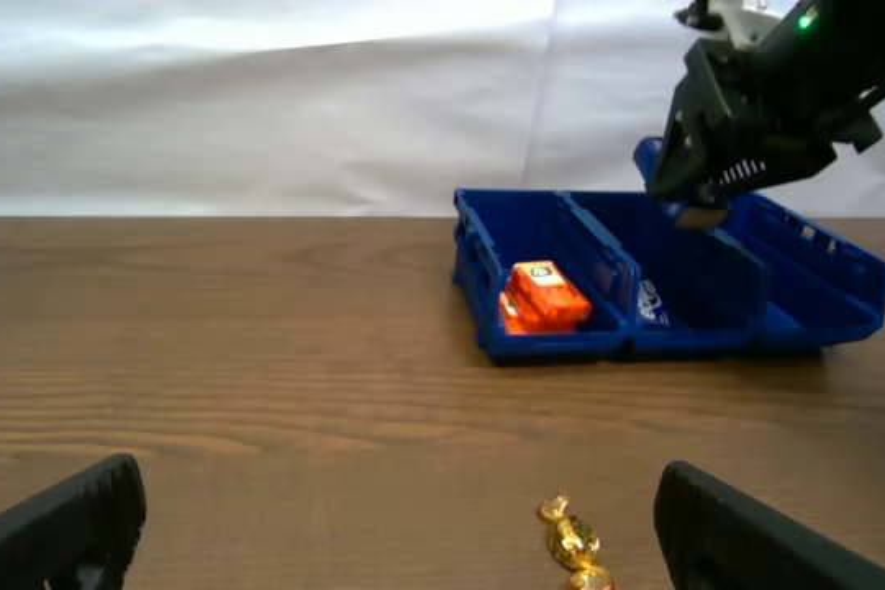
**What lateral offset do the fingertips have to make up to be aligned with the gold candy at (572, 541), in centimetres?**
8.4 centimeters to the right

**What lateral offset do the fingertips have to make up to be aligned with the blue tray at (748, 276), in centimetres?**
24.2 centimeters to the right

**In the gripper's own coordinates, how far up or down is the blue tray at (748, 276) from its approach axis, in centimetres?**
8.3 centimeters down

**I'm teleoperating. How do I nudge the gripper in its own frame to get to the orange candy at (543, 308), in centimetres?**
9.5 centimeters to the right, then 10.8 centimeters down, then 27.9 centimeters forward

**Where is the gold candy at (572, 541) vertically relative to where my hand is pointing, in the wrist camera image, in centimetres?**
15.1 centimeters down

